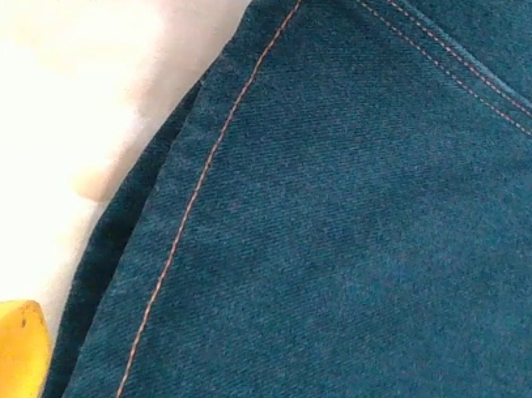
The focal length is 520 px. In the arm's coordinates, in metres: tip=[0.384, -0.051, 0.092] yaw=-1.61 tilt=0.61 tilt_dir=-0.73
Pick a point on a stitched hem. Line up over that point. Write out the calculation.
Stitched hem: at (442, 54)
Spot straight below the gripper: (205, 253)
Offset right in the picture ≈ 0.084 m
Offset up in the picture ≈ 0.067 m
Picture right, in the arm's axes = (cos(yaw), sin(yaw)) = (cos(-1.61), sin(-1.61)) = (-0.039, -0.999)
Picture up, in the arm's axes = (-sin(yaw), cos(yaw)) = (0.999, -0.039)
Move = offset right × picture right + offset up × picture up = 0.084 × (-0.039, -0.999) + 0.067 × (0.999, -0.039) = (0.064, -0.087) m
New position = tip + move = (0.384, -0.051) + (0.064, -0.087) = (0.448, -0.138) m
Distance to move = √(0.064² + (-0.087)²) = 0.108 m
Lined up before the move (within 0.02 m)? 0.108 ≥ 0.02, so no
